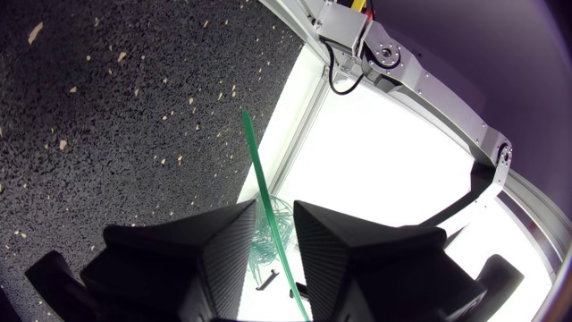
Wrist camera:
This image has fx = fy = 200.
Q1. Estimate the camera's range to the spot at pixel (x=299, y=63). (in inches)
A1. 14.6 inches

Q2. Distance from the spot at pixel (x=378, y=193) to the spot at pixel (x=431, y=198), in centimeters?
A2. 23.5 centimeters

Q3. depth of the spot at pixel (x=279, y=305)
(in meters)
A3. 0.566 meters

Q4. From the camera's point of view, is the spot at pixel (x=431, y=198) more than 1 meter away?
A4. No

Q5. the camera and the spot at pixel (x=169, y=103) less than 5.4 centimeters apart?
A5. No

